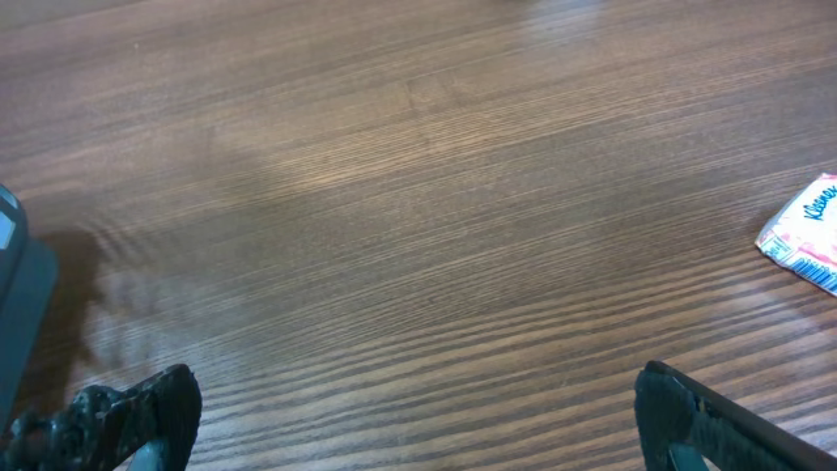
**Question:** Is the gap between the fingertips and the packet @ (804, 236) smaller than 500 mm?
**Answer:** Yes.

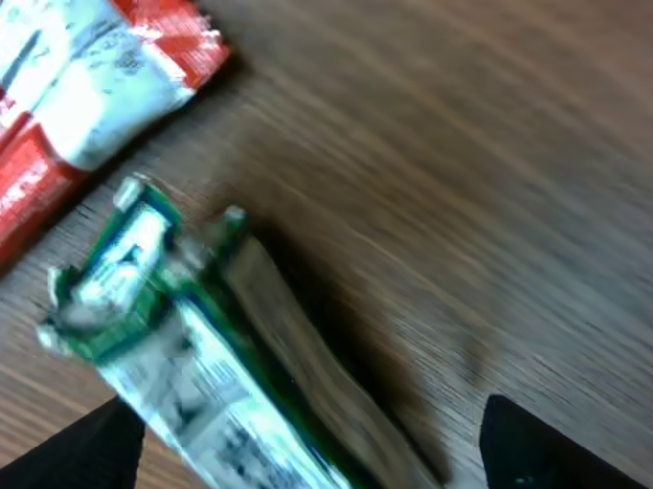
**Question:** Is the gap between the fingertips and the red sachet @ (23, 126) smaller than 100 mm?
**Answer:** Yes.

